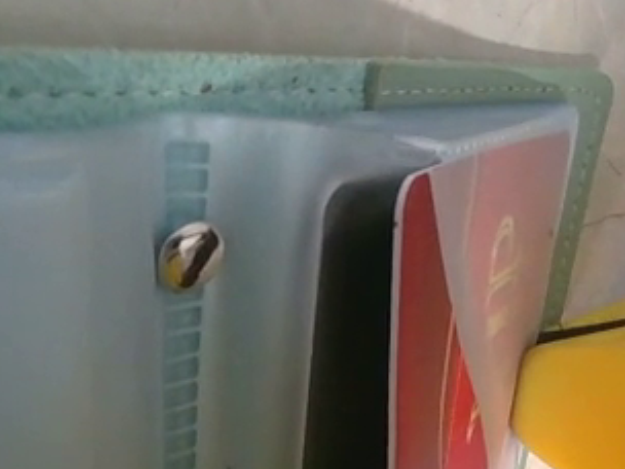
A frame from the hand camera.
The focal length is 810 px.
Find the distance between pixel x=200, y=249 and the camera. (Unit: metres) ~0.080 metres
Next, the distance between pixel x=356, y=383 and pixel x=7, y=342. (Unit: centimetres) ~4.3 centimetres
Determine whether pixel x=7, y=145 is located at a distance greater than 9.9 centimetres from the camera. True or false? False
